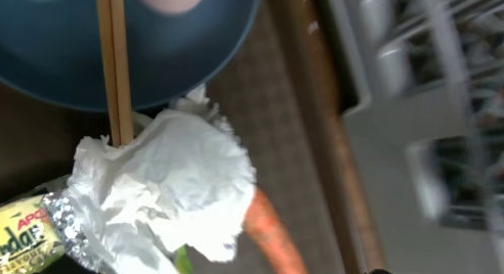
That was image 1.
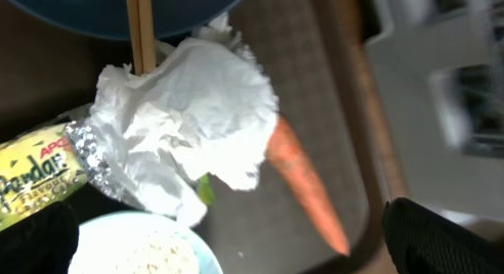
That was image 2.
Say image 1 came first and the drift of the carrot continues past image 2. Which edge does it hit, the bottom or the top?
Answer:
The top
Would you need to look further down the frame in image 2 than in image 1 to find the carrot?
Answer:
No
